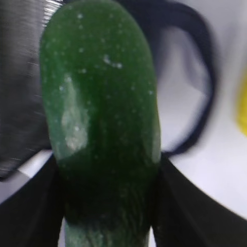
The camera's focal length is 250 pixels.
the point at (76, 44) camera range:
2.9 inches
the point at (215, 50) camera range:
9.5 inches
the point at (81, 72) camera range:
2.9 inches
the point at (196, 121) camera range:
10.8 inches
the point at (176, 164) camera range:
12.1 inches
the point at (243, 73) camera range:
9.2 inches
